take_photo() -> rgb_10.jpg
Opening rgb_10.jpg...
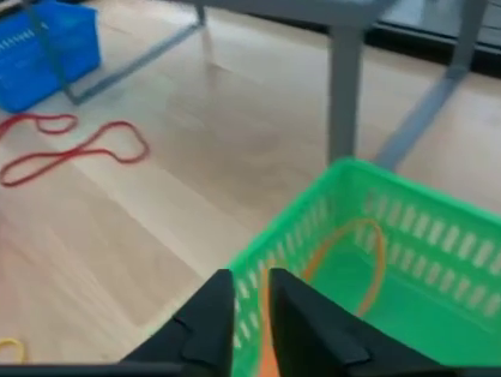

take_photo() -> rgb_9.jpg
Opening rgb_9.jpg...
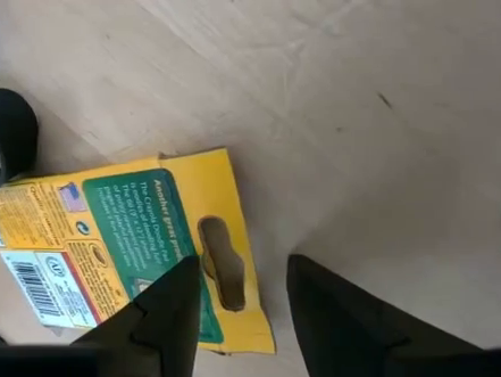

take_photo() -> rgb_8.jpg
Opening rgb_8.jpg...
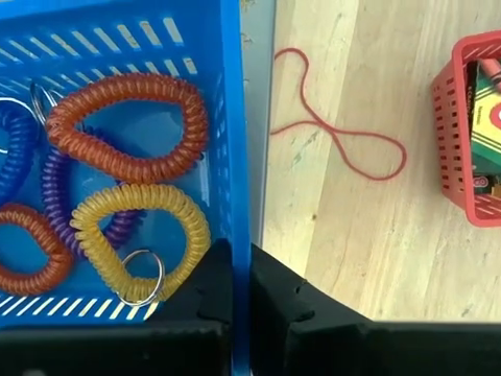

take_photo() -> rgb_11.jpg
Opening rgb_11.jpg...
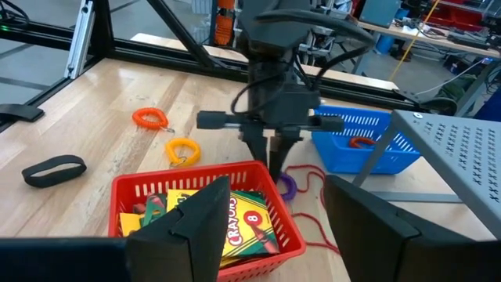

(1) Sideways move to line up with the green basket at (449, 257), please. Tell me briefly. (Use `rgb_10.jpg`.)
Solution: 10.5 cm right, approximately.
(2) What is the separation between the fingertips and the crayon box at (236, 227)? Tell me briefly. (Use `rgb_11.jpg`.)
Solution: 13.3 cm.
